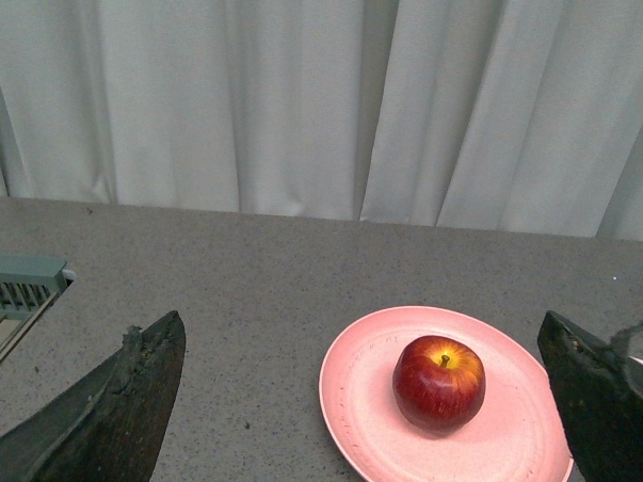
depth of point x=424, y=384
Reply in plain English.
It's 35 cm away.
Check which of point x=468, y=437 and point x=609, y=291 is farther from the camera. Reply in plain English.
That would be point x=609, y=291.
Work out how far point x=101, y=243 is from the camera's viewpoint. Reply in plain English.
The depth is 63 cm.
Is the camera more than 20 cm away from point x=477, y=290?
yes
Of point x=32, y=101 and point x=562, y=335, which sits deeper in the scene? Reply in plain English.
That's point x=32, y=101.
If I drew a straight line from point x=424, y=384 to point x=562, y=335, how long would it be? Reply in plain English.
Around 28 cm, point to point.
